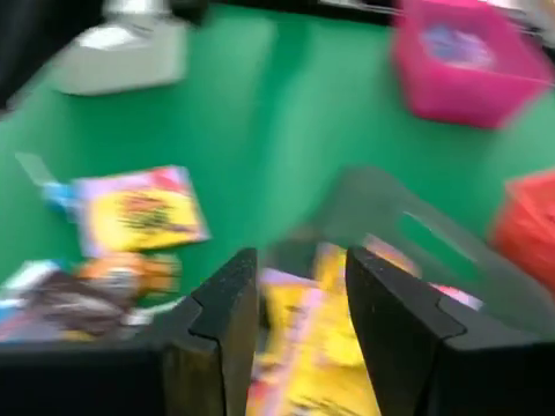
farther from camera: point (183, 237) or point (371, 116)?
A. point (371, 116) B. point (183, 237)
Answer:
A
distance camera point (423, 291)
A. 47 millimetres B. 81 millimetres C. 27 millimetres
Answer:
B
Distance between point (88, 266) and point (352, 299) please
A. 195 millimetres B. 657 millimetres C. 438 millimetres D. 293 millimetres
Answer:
A
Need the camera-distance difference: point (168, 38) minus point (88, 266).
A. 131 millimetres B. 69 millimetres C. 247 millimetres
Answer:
A
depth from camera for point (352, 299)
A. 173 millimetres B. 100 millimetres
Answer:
B
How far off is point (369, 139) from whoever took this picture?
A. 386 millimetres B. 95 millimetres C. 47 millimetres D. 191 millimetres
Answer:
A
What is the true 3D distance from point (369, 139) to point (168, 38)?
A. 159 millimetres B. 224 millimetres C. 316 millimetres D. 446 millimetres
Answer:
B
